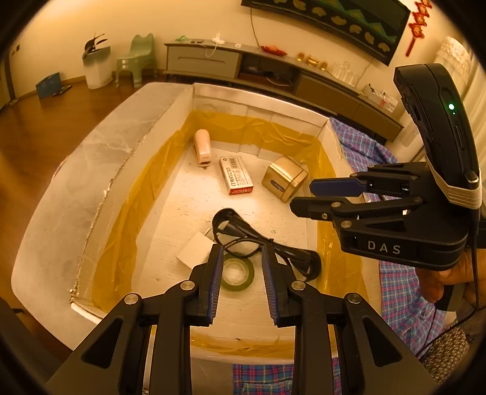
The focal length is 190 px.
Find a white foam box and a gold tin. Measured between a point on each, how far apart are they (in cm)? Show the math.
White foam box: at (121, 146), depth ≈ 30.1 cm
Gold tin: at (284, 179), depth ≈ 26.3 cm
Difference in the image plane ≈ 30.2 cm
Depth difference = 30.1 − 26.3 = 3.8 cm
Straight-line distance = √(difference in the image plane² + depth difference²) = √(30.2² + 3.8²) = 30.4 cm
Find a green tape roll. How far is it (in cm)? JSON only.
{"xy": [237, 286], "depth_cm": 20.1}
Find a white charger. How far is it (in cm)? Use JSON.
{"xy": [196, 251], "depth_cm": 20.3}
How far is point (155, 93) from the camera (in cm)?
43.6
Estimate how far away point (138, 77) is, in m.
1.255
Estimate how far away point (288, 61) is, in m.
1.126
